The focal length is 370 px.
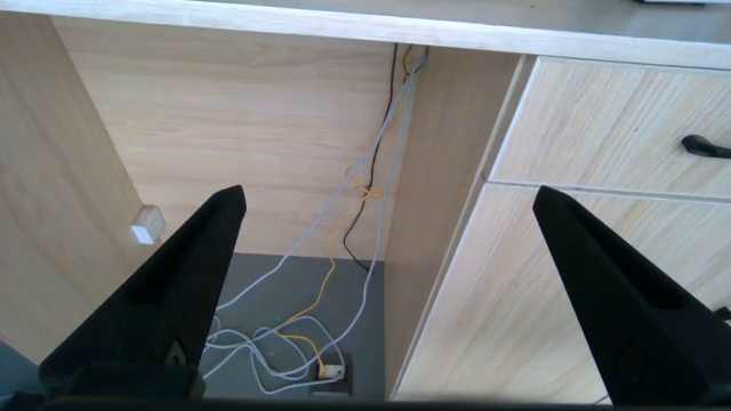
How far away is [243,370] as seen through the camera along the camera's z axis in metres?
1.098

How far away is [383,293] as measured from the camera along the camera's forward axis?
1254 millimetres

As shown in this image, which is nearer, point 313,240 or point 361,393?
point 361,393

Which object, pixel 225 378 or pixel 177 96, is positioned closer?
pixel 177 96

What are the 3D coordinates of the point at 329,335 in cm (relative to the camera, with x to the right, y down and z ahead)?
(-12.0, 36.6, 116.6)

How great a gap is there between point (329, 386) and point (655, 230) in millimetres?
904

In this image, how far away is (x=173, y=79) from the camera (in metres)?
0.879

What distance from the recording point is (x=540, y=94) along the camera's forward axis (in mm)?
335

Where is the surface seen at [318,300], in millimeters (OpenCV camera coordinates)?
(-163, 277, 1231)

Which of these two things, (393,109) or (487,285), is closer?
(487,285)

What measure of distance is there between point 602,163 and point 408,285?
49.4 cm

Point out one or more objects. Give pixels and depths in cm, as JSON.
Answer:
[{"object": "drawer handle", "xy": [706, 145], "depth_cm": 34.6}]

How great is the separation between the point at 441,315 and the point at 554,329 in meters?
0.183

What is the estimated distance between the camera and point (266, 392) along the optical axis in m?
1.065

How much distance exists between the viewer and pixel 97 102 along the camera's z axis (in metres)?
0.921

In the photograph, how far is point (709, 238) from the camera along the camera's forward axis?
0.445m

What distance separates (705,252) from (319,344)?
3.099 ft

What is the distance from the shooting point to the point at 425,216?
689mm
